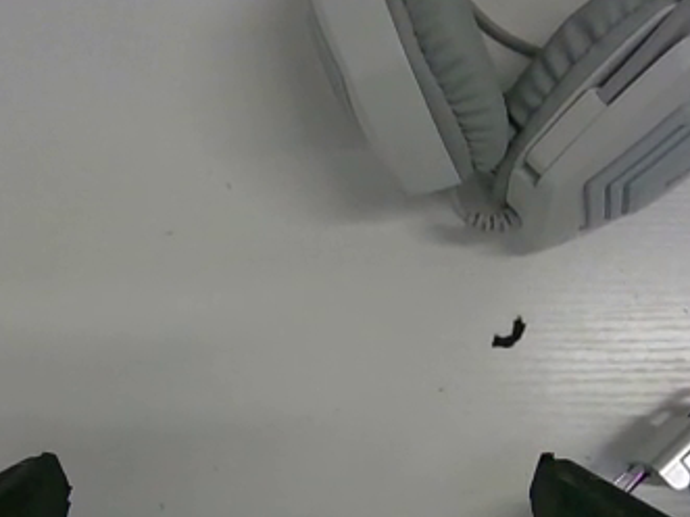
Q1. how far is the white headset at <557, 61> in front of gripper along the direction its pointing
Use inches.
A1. 6.6 inches.

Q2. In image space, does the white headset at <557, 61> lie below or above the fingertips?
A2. In the image, the white headset at <557, 61> is above the fingertips.

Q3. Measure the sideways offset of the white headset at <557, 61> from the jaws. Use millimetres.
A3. Something like 82 millimetres right.

